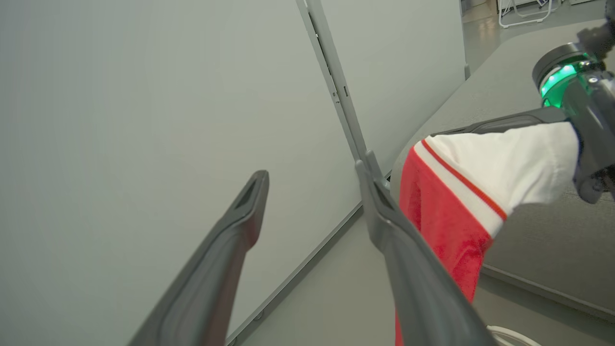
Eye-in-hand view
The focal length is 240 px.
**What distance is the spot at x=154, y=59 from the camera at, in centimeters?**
It's 41.3 centimeters away.

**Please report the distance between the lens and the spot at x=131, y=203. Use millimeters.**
It's 437 millimeters away.

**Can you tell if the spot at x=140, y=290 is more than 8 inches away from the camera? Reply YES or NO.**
YES

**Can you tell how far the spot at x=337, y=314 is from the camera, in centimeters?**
61.2 centimeters from the camera.

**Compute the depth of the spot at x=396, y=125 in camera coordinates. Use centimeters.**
It's roughly 89.6 centimeters from the lens.

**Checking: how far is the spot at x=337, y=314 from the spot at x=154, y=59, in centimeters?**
That's roughly 70.7 centimeters.

